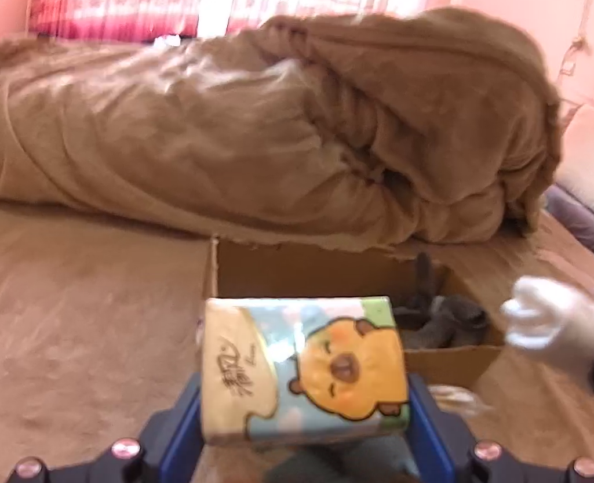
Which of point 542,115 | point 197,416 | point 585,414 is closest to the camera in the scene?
point 197,416

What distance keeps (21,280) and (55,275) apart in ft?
0.141

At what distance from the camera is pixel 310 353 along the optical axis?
97 millimetres

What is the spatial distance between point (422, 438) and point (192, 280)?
303 millimetres

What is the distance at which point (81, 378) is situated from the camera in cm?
21.9

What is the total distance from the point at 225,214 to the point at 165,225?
0.075 meters

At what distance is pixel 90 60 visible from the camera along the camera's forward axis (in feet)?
1.667

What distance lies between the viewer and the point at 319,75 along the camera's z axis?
17.93 inches

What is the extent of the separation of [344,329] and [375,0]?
9.757ft

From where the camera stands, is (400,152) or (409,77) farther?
(400,152)

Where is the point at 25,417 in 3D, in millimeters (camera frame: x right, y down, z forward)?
(-199, 117, 177)

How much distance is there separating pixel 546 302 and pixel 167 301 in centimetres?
30.0

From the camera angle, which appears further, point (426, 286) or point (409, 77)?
point (409, 77)

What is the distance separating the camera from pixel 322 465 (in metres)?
0.202

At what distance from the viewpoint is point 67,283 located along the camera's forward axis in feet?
1.000

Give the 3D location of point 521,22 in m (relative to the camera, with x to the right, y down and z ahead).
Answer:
(1.401, -1.485, 1.631)

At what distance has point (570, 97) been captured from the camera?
1.346 meters

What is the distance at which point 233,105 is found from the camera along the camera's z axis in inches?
15.43

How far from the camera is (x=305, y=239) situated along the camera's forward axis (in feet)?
1.505

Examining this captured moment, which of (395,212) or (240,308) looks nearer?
(240,308)

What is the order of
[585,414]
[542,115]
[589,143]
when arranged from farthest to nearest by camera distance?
[589,143] → [542,115] → [585,414]

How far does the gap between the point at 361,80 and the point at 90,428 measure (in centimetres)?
45.5

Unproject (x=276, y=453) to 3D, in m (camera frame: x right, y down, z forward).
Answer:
(-0.015, 0.143, 0.211)
